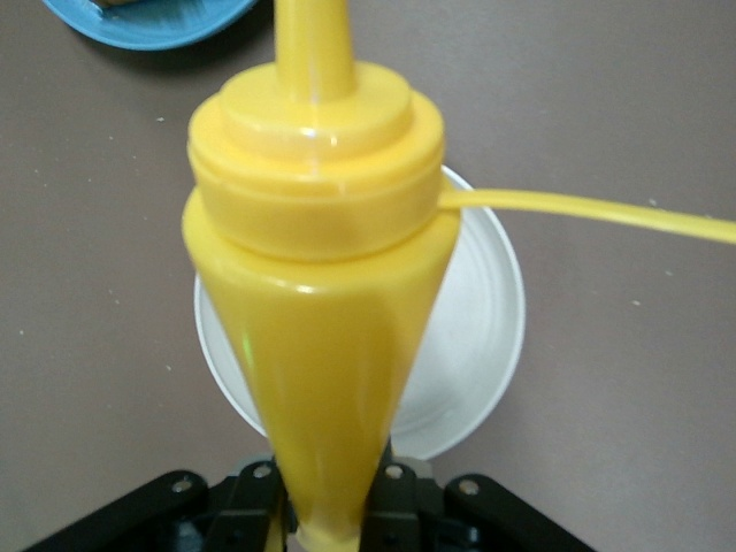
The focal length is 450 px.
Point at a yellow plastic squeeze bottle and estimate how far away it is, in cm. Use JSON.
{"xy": [320, 240], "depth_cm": 5.9}
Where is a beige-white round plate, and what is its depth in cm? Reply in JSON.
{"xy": [464, 368], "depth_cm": 26.7}
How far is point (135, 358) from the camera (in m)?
0.319
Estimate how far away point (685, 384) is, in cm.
25.6
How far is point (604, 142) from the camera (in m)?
0.250
